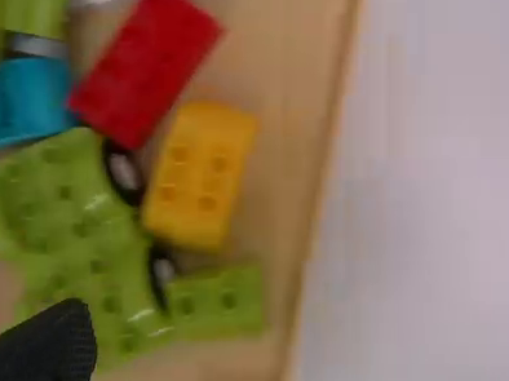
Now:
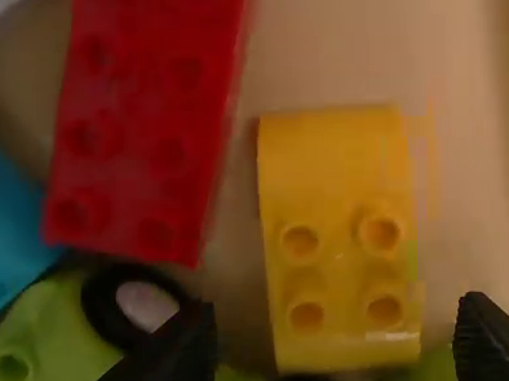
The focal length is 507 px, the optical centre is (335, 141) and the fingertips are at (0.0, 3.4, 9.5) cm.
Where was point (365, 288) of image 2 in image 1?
[202, 189]
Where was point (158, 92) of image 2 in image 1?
[150, 61]
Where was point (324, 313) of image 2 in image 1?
[177, 194]
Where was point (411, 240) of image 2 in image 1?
[234, 174]
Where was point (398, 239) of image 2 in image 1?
[227, 170]
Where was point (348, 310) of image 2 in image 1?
[188, 197]
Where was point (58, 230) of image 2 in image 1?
[79, 103]
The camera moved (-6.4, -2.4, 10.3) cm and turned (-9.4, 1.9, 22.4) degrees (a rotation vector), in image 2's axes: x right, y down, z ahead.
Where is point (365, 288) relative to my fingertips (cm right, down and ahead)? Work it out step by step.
In image 1: (202, 189)
Lens distortion: small
With the camera's turn undone = (202, 189) rotated by (9.4, -1.9, -22.4) degrees = (198, 158)
Shift in x = 198 - 365 = -167 px
Pixels from centre = 198 - 335 = -137 px
Depth = (focal length * move right - pixels from centre * move ahead) / shift = (507 * (-6.4) - (-137) * 10.3) / (-167) = (-3244.8 - (-1411.1)) / (-167) = -1833.7 / (-167) = 11.0 cm
Right of the camera = (x - centre x) * depth / focal length = (365 - 335) * 11.0 / 507 = 0.7 cm
Down from the camera = (y - centre y) * depth / focal length = (288 - 141) * 11.0 / 507 = 3.2 cm
Offset = (right, down, depth) - fingertips = (0.7, 3.2, 11.0) - (0.0, 3.4, 9.5) = (0.7, -0.2, 1.5) cm
Is that point where the fingertips would close? maybe
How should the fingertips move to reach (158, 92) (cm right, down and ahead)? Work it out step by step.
In image 1: (150, 61)
Lens distortion: too large to triangulate
Depth by eye ≈ 10.0 cm
Right of the camera = (x - centre x) * depth / focal length = (158 - 335) * 10.0 / 507 = -3.5 cm
Down from the camera = (y - centre y) * depth / focal length = (92 - 141) * 10.0 / 507 = -1.0 cm
Offset = (right, down, depth) - fingertips = (-3.5, -1.0, 10.0) - (0.0, 3.4, 9.5) = (-3.5, -4.4, 0.5) cm
Is that point where the fingertips would close? no
